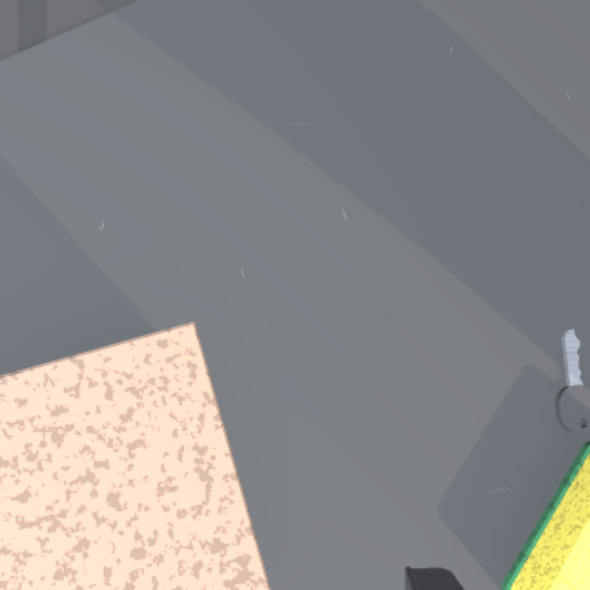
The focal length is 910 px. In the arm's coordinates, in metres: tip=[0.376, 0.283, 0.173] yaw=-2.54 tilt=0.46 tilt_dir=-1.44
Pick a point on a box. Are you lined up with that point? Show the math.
Box: at (45, 505)
Going straight down, the gripper lands at: (104, 507)
Offset right in the picture ≈ -0.017 m
Offset up in the picture ≈ 0.002 m
Picture right, in the arm's axes = (cos(yaw), sin(yaw)) = (cos(-2.54), sin(-2.54)) = (-0.824, -0.566)
Picture up, in the arm's axes = (-sin(yaw), cos(yaw)) = (0.566, -0.824)
Move = offset right × picture right + offset up × picture up = -0.017 × (-0.824, -0.566) + 0.002 × (0.566, -0.824) = (0.015, 0.008) m
Target = tip + move = (0.376, 0.283) + (0.015, 0.008) = (0.391, 0.291) m
Length of the move = √(0.015² + 0.008²) = 0.017 m
Lined up (within 0.02 m)? 0.017 < 0.02, so yes
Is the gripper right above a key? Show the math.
Key: at (576, 394)
Going straight down, the gripper lands at: (104, 507)
Offset right in the picture ≈ 0.197 m
Offset up in the picture ≈ 0.026 m
Picture right, in the arm's axes = (cos(yaw), sin(yaw)) = (cos(-2.54), sin(-2.54)) = (-0.824, -0.566)
Picture up, in the arm's axes = (-sin(yaw), cos(yaw)) = (0.566, -0.824)
Move = offset right × picture right + offset up × picture up = 0.197 × (-0.824, -0.566) + 0.026 × (0.566, -0.824) = (-0.148, -0.133) m
Target = tip + move = (0.376, 0.283) + (-0.148, -0.133) = (0.228, 0.150) m
Length of the move = √((-0.148)² + (-0.133)²) = 0.199 m
Lined up (within 0.02 m)? 0.199 ≥ 0.02, so no
